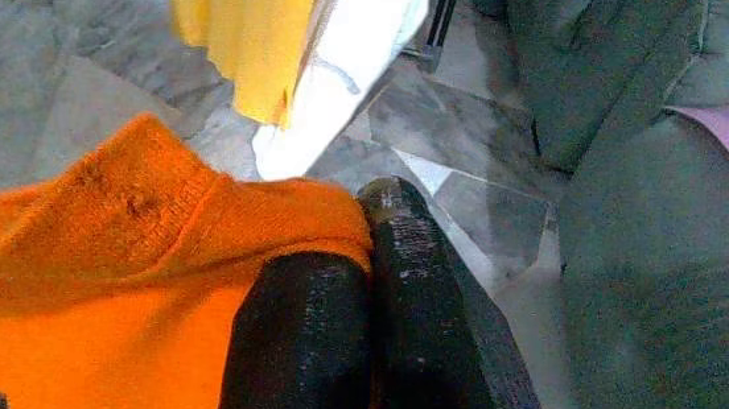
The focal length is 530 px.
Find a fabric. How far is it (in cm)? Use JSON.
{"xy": [373, 4], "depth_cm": 75.6}
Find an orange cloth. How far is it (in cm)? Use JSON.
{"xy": [61, 310], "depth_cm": 10.0}
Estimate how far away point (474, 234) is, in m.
1.053
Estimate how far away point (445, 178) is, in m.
1.139
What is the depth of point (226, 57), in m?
1.033
